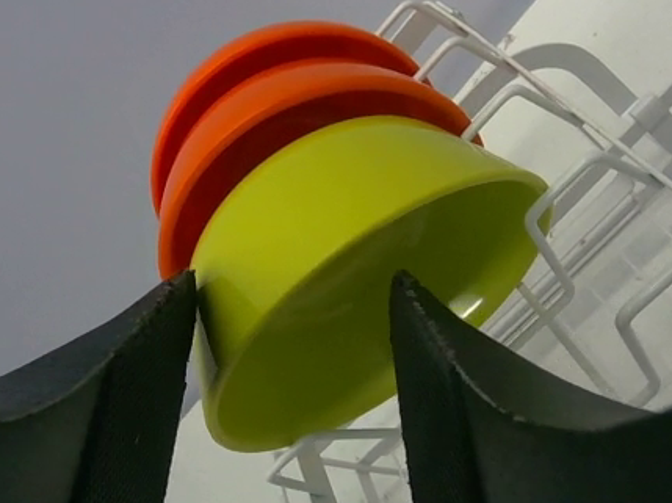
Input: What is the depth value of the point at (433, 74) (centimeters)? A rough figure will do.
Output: 59 cm.
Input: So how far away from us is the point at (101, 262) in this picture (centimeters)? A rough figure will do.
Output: 57 cm.
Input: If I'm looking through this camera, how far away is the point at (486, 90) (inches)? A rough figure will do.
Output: 14 in.
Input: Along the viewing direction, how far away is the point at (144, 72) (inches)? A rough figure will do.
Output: 19 in.
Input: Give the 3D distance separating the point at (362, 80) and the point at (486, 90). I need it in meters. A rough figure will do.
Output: 0.20 m.
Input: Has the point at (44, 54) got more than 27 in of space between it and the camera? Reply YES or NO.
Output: NO.
